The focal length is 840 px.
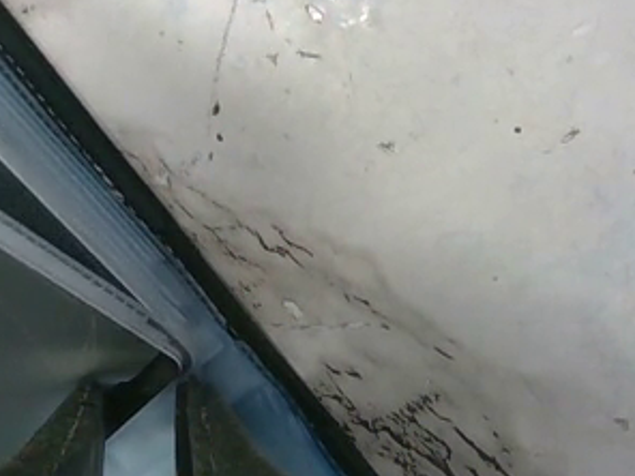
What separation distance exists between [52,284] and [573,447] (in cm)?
8.6

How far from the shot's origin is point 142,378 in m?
0.141

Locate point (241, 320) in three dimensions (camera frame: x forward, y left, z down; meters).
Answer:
(0.142, 0.013, 0.014)

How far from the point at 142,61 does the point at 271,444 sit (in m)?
0.068

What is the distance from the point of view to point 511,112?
116mm

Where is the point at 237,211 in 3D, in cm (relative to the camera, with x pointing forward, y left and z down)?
(13.7, 1.3, -0.4)

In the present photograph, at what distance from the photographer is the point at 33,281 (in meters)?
0.140

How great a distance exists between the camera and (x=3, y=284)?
14.3 centimetres

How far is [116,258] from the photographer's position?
0.137m

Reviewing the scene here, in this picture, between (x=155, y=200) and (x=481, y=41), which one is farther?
(x=155, y=200)

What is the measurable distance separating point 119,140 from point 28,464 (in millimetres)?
61

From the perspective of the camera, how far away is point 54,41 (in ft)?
0.454

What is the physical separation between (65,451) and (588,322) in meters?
0.074

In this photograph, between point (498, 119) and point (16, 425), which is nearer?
point (498, 119)

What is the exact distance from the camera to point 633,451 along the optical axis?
0.126 meters

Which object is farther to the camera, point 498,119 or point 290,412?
point 290,412

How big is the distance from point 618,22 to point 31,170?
0.088m

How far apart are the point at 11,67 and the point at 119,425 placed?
6.6cm

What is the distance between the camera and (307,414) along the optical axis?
0.145 metres

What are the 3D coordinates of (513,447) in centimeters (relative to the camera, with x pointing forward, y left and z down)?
(13.3, -2.9, 3.2)

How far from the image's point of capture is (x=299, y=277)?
0.136 metres
